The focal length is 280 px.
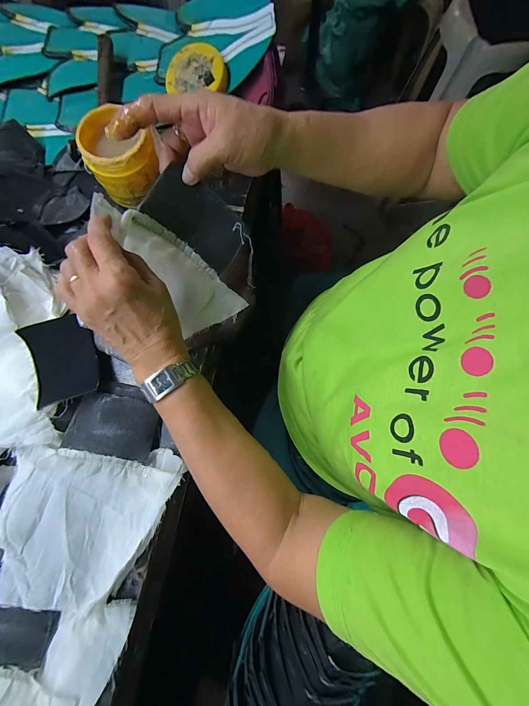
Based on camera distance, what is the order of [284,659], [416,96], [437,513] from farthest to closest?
[416,96] → [284,659] → [437,513]

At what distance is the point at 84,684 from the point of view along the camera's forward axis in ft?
0.936

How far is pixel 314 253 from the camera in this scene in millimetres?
958

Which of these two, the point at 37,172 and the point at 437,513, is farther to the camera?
the point at 37,172

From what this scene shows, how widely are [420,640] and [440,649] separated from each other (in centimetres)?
1.0

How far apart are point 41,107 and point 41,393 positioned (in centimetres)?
47.4

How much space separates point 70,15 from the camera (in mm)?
497

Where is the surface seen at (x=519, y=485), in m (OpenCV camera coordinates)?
(0.125, 0.065, 0.137)

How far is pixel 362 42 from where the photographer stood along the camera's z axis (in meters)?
1.074

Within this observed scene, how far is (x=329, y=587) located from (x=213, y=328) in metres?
0.280

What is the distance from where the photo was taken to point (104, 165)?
1.142ft

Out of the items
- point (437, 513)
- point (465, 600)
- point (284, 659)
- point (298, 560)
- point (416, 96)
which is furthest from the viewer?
point (416, 96)

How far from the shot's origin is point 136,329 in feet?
0.808

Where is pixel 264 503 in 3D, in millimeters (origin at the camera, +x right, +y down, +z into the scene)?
(0, 132, 246)

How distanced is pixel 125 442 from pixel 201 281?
21.4 cm

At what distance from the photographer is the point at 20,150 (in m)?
0.413

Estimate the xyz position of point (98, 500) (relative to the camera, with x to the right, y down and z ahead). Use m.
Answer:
(-0.189, 0.168, 0.318)

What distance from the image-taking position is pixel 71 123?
44.2 centimetres

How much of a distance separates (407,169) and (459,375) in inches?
10.15

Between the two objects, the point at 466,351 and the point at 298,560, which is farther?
the point at 298,560

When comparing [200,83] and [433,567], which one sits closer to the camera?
[433,567]

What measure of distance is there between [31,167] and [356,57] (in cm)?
138.5

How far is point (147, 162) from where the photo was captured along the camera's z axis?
1.175ft
